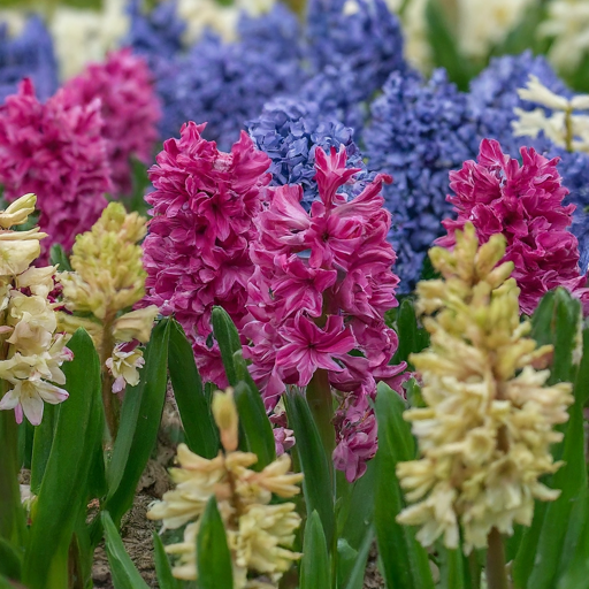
1. the blue hyacinth at pixel (419,160), width
Use centimetres.
approximately 7.1 cm
2. What would you say the width of the clump of flowers at pixel (324,300) is? Use centimetres.
approximately 6.9 cm
3. I need the length of the clump of flowers at pixel (324,300). Use centimetres.
approximately 15.7 cm
4. Longest visible extent of the blue hyacinth at pixel (419,160)? Use centimetres.
approximately 14.2 cm
